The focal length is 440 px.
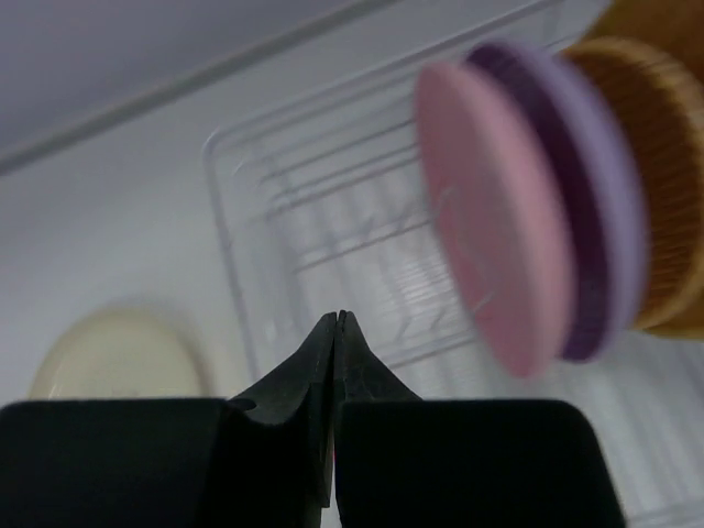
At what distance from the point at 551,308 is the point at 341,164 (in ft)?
0.934

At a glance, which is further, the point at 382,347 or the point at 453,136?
the point at 382,347

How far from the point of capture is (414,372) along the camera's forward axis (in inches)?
14.20

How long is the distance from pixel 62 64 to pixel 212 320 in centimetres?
32.2

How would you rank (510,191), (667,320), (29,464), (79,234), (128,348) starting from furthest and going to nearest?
(79,234), (128,348), (667,320), (510,191), (29,464)

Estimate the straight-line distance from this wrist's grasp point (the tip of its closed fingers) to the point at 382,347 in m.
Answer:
0.230

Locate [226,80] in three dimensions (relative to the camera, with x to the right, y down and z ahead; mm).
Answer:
(-144, -209, 486)

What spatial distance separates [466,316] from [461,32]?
291 mm

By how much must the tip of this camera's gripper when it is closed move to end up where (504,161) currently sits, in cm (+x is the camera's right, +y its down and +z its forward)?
(6.6, -6.2, 2.8)

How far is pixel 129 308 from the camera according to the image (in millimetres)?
429

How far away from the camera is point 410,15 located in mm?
458

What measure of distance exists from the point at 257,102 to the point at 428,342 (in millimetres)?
310

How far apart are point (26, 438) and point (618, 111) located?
29.2cm

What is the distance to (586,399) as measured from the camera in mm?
330

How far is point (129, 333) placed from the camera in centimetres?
42.0

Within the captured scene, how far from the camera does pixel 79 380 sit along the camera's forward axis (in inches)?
16.43

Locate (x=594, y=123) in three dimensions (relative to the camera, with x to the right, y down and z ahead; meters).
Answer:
(0.098, -0.059, 0.176)

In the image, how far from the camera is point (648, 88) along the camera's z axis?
21.6 cm

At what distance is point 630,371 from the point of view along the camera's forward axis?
0.329 metres

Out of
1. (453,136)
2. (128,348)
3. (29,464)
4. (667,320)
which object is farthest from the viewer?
(128,348)

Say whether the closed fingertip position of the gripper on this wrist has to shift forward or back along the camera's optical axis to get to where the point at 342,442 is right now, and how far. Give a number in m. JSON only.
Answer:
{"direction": "back", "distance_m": 0.117}

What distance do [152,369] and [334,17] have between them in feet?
1.371

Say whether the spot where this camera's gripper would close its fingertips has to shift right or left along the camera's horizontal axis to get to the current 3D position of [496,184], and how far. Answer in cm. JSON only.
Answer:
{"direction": "right", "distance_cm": 6.6}

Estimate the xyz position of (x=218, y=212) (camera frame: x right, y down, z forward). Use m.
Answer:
(-0.137, -0.055, 0.440)

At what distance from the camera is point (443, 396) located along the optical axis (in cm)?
35.1

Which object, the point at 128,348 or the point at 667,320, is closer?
the point at 667,320
